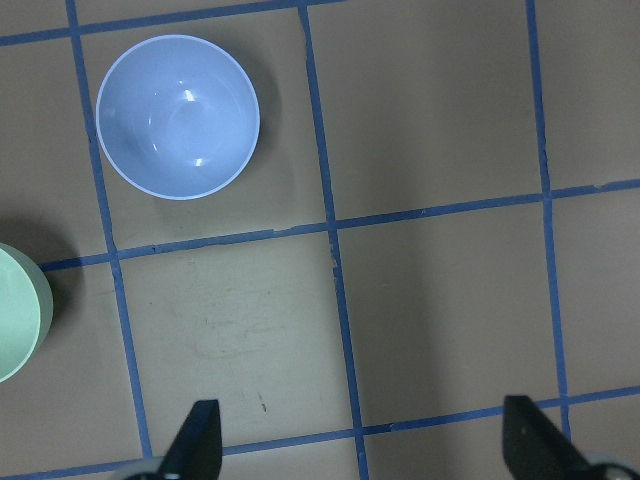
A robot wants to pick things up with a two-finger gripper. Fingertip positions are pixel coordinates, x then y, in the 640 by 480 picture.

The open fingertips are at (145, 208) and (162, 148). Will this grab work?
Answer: Yes

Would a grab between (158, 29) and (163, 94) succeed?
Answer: Yes

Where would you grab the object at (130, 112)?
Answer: [[202, 97], [232, 48]]

